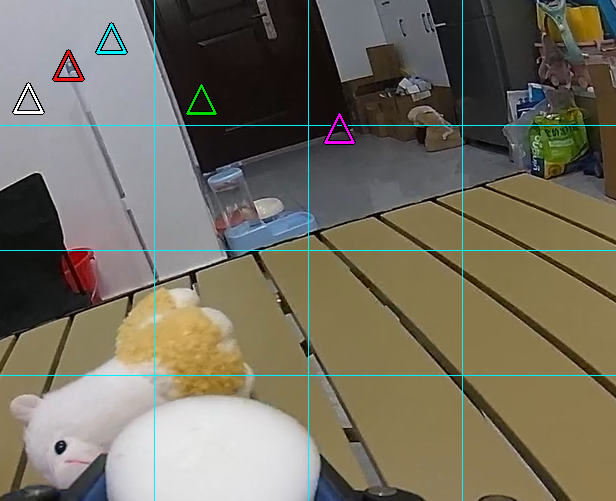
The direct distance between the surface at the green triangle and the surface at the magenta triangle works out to 1.03 metres.
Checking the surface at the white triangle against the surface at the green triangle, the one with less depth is the surface at the white triangle.
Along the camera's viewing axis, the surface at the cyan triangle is 1.44 metres out.
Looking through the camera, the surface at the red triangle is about 1.42 metres away.
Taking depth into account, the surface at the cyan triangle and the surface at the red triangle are 0.15 metres apart.
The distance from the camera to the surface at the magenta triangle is 4.00 metres.
